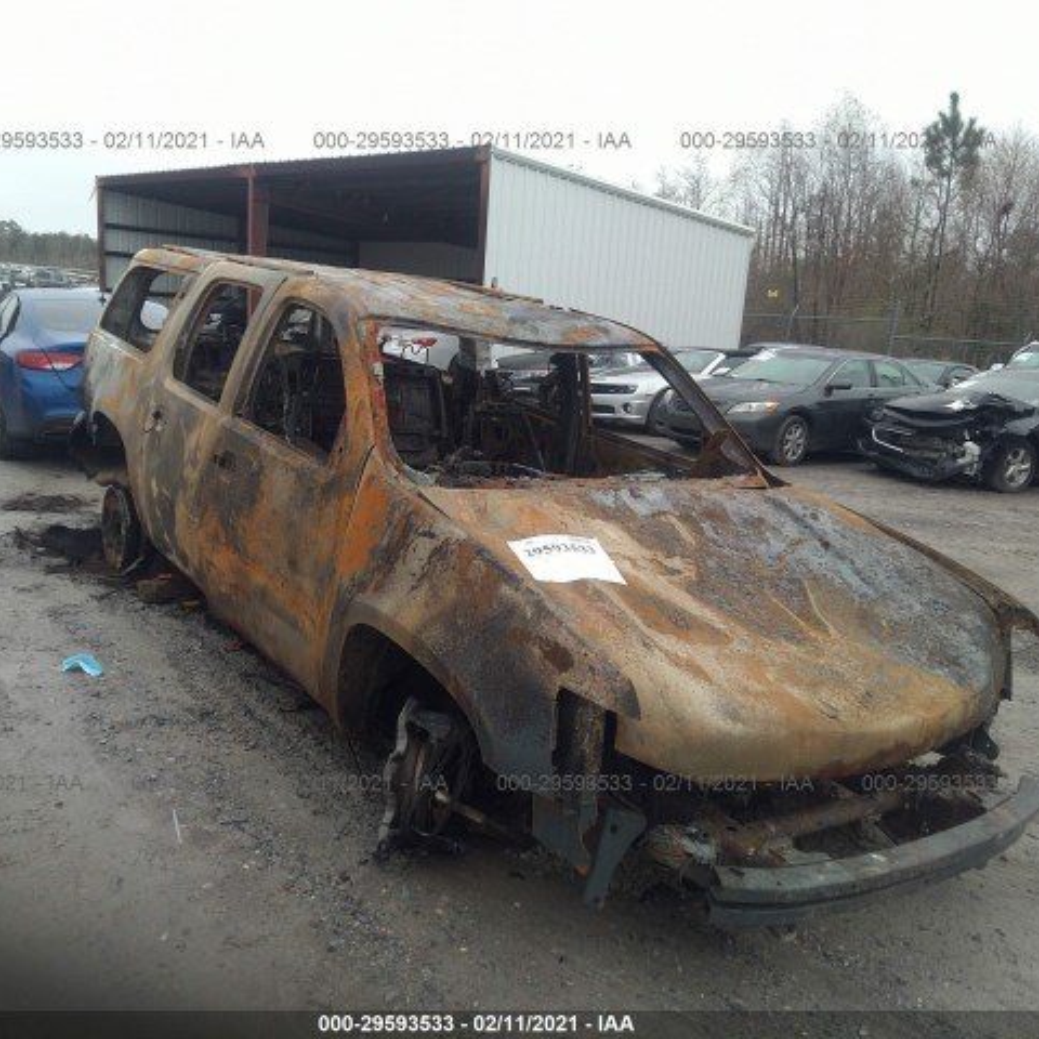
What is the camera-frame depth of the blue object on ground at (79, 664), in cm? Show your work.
Edge pixels: (61, 663), (103, 670)
Actual size parallel to the image plane ≈ 19.6 cm
Apparent size = √((103 − 61)² + (670 − 663)²) = 43 px
Focal length ≈ 990 px
Distance = focal length × actual size / apparent size = 990 × 19.6 / 43 = 451.3 cm
